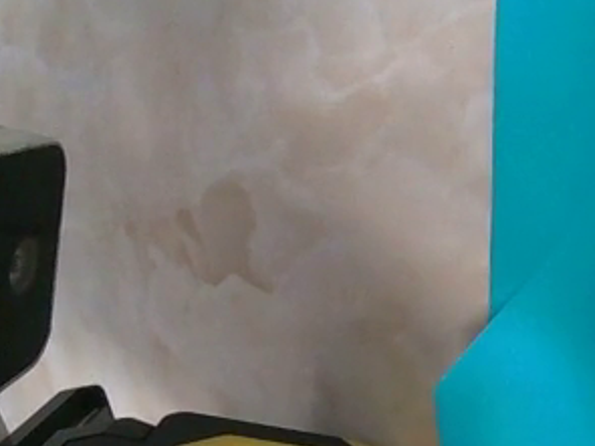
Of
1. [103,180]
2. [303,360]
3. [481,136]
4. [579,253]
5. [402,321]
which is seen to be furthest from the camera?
[103,180]

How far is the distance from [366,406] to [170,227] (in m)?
0.087

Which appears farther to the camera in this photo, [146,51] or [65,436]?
[146,51]

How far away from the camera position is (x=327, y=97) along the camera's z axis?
159 mm

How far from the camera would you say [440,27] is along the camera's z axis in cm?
13.2

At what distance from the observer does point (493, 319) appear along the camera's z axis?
0.397 ft

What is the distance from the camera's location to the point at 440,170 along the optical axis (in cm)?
13.6

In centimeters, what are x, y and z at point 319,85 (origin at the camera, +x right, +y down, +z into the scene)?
(0.5, -2.7, 16.0)

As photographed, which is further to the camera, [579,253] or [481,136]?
[481,136]

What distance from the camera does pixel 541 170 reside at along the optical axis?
11.6 cm

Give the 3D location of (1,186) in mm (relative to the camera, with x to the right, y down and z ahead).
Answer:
(-45, -5, 127)

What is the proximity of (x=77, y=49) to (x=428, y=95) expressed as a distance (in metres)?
0.155

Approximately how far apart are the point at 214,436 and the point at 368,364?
0.111ft

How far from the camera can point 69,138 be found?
0.276m

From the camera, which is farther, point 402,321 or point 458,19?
point 402,321

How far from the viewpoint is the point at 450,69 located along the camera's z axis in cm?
13.1

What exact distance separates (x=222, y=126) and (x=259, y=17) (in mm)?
30

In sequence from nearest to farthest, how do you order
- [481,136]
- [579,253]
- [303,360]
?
1. [579,253]
2. [481,136]
3. [303,360]

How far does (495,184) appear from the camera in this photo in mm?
125

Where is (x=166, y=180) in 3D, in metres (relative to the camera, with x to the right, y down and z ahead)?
(-0.035, -0.011, 0.222)

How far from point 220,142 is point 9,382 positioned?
0.259ft

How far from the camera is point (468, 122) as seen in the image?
129mm

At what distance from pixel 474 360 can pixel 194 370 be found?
0.391 ft
